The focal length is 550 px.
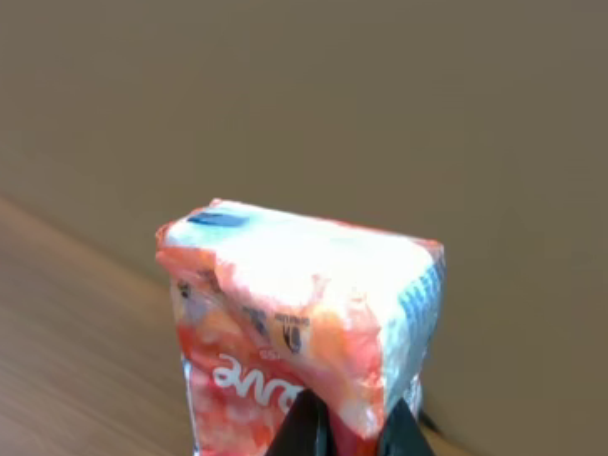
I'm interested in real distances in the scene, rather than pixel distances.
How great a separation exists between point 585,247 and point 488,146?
9.7 centimetres

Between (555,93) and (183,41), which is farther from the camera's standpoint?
(183,41)

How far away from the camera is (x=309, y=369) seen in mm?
85

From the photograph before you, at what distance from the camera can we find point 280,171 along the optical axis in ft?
1.385

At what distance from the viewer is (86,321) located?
45.8cm

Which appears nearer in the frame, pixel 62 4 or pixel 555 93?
pixel 555 93

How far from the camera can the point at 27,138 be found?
1.640 feet

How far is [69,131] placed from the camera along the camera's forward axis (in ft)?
1.575

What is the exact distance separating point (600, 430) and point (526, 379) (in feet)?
0.227

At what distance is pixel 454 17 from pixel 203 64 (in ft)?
0.611

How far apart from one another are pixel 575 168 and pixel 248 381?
30.6cm

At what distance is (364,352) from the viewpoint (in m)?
0.080

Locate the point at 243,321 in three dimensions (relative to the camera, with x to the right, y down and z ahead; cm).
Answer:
(-1.0, 1.6, 9.8)

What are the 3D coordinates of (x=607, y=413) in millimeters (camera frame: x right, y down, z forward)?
(233, 143, 399)

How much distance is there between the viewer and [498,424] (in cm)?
44.0

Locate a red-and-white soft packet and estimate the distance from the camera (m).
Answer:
(307, 334), 0.085 m

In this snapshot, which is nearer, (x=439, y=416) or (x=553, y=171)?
(x=553, y=171)

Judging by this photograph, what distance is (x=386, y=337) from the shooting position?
81 mm
